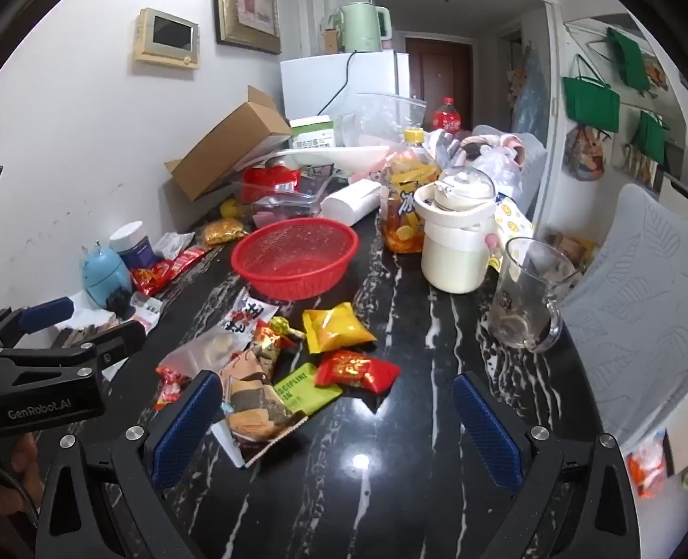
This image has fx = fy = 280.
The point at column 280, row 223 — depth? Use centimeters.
It's about 45 centimeters away.

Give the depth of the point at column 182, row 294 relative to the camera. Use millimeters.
Approximately 404 millimeters.

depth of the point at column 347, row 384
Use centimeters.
About 26 centimeters from the camera.

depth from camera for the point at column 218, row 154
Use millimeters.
Looks like 481 millimeters.

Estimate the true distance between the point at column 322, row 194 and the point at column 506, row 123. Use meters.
Estimated: 3.02 meters.

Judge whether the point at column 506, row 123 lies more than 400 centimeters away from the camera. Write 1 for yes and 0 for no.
0

